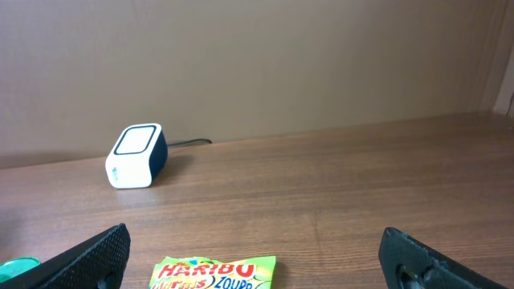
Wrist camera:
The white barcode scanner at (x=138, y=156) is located 44 cm from the end effector's fingertips.
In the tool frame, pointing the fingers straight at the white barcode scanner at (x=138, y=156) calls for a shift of 22 cm to the left and 15 cm down.
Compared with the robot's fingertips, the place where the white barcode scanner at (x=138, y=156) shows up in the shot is higher.
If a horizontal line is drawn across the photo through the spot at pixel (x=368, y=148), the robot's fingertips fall below it.
